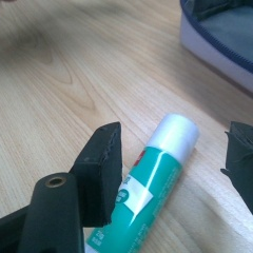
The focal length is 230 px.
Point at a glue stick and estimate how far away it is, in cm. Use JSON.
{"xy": [154, 185], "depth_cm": 12.0}
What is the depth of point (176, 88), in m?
0.182
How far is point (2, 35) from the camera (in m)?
0.253
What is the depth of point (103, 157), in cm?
7.3
